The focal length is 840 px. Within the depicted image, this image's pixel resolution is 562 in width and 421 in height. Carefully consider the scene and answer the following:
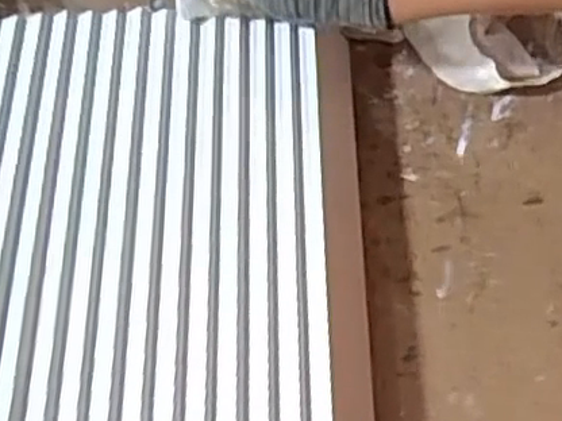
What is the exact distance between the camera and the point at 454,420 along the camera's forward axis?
0.490 m

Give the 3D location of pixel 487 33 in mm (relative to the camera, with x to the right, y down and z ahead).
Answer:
(147, -127, 582)

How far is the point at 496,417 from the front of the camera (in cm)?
48.7

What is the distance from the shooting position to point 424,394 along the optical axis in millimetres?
500

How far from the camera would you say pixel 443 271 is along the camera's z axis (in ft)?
1.768

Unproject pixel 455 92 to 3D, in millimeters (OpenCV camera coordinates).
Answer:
(130, -88, 607)

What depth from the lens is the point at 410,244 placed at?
0.557 m

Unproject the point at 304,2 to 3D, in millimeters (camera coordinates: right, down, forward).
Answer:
(16, -131, 529)

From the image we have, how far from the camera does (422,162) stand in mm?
585

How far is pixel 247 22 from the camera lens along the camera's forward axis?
0.600 meters

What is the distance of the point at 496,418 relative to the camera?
1.599 ft

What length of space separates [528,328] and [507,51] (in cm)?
20.5

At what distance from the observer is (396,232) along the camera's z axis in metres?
0.560
